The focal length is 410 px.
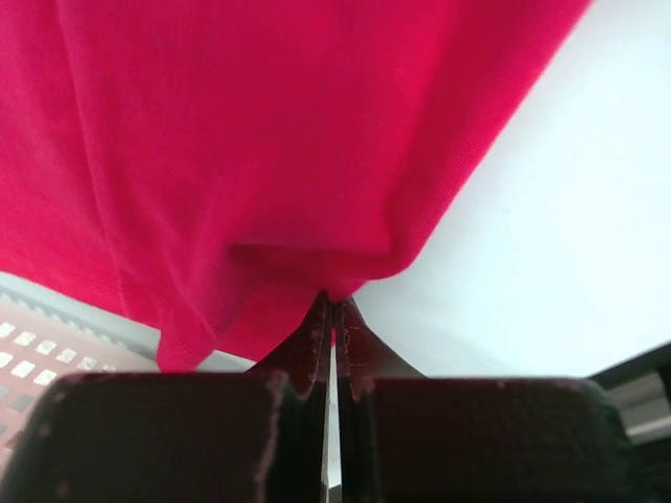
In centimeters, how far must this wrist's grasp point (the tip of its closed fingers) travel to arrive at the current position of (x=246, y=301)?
3.3

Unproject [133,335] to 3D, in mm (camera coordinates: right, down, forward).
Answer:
(-108, 43, 215)

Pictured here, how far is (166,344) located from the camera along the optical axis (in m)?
0.185

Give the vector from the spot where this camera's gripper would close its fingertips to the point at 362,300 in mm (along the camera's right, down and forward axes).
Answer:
(10, -1, 4)

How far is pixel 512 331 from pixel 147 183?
5.31 inches

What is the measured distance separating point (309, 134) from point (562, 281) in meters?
0.088

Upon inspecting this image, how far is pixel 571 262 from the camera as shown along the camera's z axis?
120 millimetres

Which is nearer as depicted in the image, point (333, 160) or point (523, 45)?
point (523, 45)

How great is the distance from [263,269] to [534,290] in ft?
0.295

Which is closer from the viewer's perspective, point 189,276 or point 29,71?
point 29,71

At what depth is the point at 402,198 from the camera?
0.372 ft

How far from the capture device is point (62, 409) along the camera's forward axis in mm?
33

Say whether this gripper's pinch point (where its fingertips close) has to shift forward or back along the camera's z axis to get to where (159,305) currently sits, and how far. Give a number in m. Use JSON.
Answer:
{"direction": "forward", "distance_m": 0.024}

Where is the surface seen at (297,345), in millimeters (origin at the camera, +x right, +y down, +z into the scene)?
(-10, 21, 95)

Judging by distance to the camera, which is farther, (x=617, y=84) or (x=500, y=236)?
(x=500, y=236)

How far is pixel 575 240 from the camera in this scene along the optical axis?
0.377 ft

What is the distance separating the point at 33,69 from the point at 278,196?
7.7 centimetres

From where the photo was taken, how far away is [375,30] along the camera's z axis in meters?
0.087

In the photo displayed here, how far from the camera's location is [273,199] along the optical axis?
12.0 centimetres

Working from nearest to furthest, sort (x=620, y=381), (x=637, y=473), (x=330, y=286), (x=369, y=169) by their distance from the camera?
(x=637, y=473) → (x=369, y=169) → (x=330, y=286) → (x=620, y=381)

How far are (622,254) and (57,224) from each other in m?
0.196

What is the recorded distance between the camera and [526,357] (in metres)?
0.154

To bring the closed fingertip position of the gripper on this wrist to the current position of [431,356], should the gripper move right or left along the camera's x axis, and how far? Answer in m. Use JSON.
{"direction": "right", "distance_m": 0.040}

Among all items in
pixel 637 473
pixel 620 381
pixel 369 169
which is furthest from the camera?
pixel 620 381

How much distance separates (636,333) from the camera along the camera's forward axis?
133mm

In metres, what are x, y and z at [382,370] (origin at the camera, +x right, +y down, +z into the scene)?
(0.008, 0.023, 0.080)

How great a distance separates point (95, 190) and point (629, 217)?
6.36 inches
